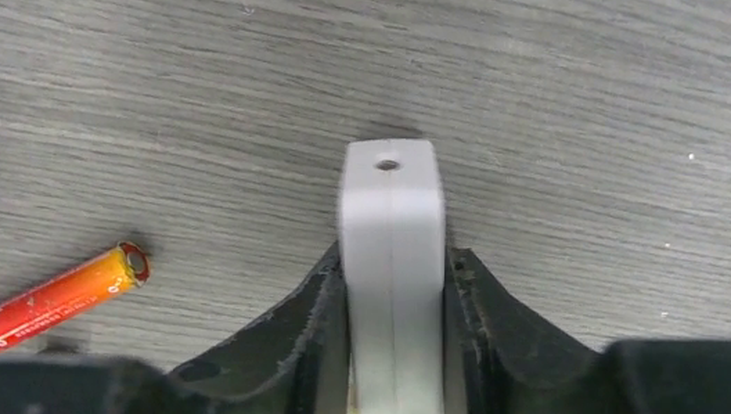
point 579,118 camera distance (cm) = 13.9
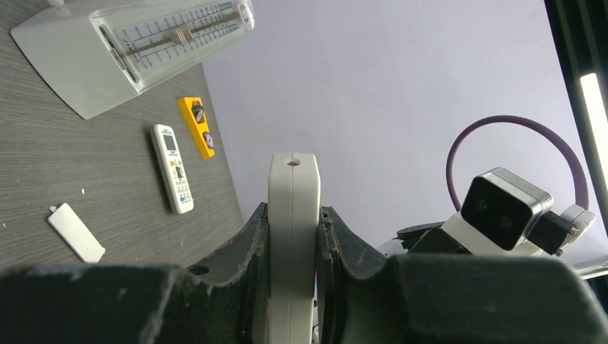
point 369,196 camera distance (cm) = 83.2
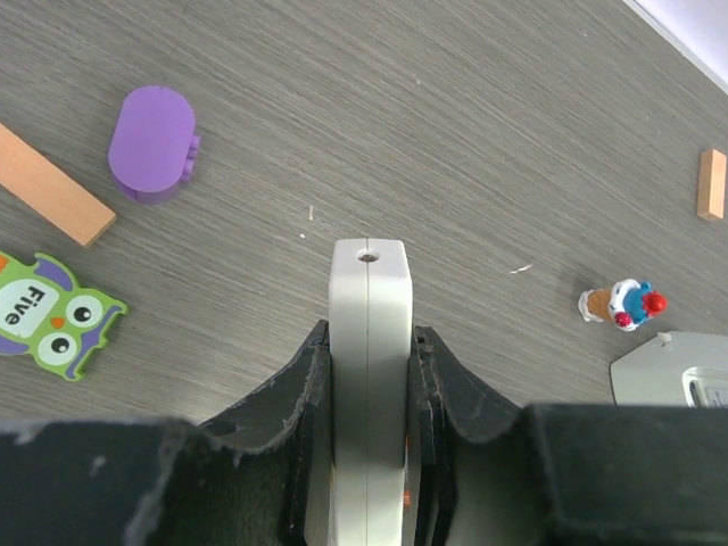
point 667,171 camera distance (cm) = 50.2
